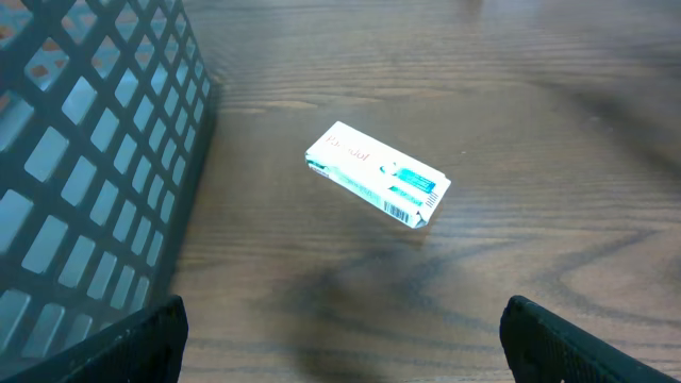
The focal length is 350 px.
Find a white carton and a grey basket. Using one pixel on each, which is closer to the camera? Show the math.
White carton: at (398, 184), depth ≈ 30.2 cm
Grey basket: at (104, 83), depth ≈ 20.0 cm
Depths: 20.0 < 30.2
Closer: grey basket
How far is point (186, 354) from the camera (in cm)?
26.7
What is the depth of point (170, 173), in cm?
28.2
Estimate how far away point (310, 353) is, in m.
0.261
